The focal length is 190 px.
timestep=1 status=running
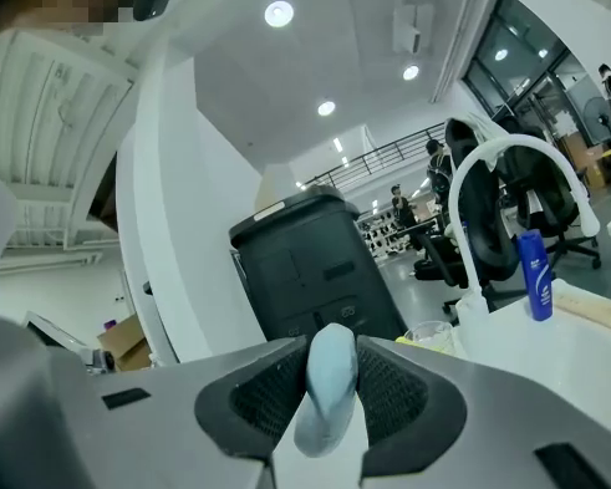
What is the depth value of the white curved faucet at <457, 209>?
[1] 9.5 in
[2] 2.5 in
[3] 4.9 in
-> [1] 9.5 in
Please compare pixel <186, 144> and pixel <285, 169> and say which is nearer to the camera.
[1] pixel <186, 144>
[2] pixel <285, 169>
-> [1] pixel <186, 144>
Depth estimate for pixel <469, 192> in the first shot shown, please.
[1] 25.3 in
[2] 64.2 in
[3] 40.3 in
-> [1] 25.3 in
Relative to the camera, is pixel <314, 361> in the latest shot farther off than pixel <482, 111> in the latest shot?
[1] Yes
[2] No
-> [2] No
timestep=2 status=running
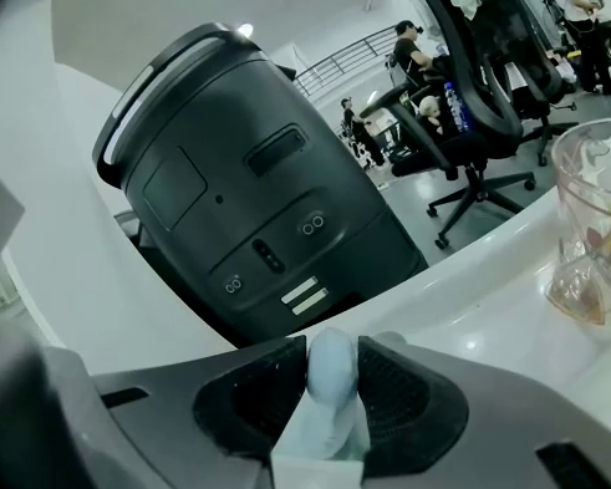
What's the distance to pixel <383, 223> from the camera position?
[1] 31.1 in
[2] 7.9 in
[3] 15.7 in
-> [3] 15.7 in
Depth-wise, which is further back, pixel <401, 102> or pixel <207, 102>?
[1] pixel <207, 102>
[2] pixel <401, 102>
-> [2] pixel <401, 102>
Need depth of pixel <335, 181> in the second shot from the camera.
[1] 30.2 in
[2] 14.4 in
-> [2] 14.4 in
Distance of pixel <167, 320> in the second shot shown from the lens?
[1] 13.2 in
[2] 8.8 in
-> [1] 13.2 in
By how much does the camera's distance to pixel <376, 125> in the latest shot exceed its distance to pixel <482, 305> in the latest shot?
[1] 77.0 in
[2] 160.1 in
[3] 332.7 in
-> [2] 160.1 in
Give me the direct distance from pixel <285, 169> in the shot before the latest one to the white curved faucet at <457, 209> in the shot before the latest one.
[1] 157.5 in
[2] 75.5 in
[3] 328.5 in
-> [2] 75.5 in
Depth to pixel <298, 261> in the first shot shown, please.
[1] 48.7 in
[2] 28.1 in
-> [2] 28.1 in
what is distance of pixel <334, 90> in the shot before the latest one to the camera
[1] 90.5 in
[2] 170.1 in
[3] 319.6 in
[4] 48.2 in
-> [2] 170.1 in
